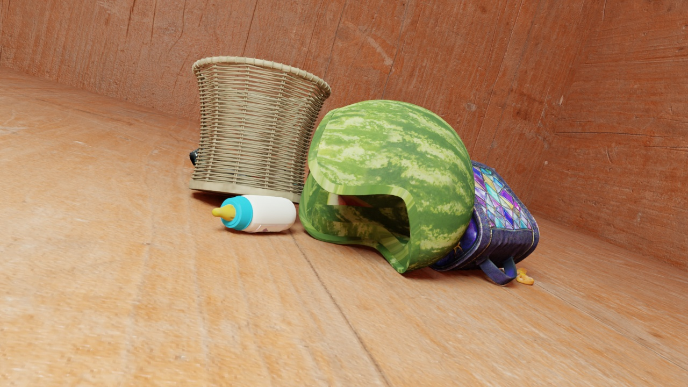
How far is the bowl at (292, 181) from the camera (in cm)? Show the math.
Opposite edges: (278, 180), (305, 180)
Real span parallel to the image plane ≈ 6.4 cm
Span in pixels = 305 - 278 = 27 px
Focal length ≈ 490 px
Depth = focal length * real span / span in pixels = 490 * 6.4 / 27 = 116.1 cm
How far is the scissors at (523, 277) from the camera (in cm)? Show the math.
Opposite edges: (514, 278), (533, 278)
Real span parallel to the image plane ≈ 3.6 cm
Span in pixels = 533 - 514 = 19 px
Depth = focal length * real span / span in pixels = 490 * 3.6 / 19 = 92.8 cm
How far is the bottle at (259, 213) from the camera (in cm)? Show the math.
Opposite edges: (212, 213), (296, 214)
Real span parallel to the image plane ≈ 11.5 cm
Span in pixels = sqrt((296 - 212)^2 + (214 - 213)^2) = 84 px
Depth = focal length * real span / span in pixels = 490 * 11.5 / 84 = 67.1 cm
